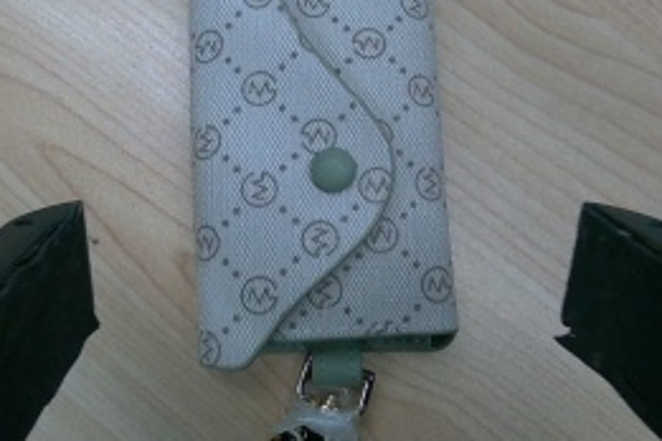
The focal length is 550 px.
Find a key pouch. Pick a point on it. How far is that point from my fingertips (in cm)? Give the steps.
Where the fingertips would meet: pixel (324, 221), depth ~ 11.2 cm
Key pouch: pixel (320, 153), depth ~ 12.7 cm
Ahead = object depth - fingertip depth = 12.7 - 11.2 = 1.5 cm
Right of the fingertips ~ 0.0 cm
Down from the fingertips ~ -1.5 cm
Total distance = sqrt(ahead**2 + right**2 + down**2) = sqrt(1.5**2 + 0.0**2 + (-1.5)**2) = 2.1 cm
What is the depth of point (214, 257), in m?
0.127
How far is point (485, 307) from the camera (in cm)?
15.0
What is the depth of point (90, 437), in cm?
14.1
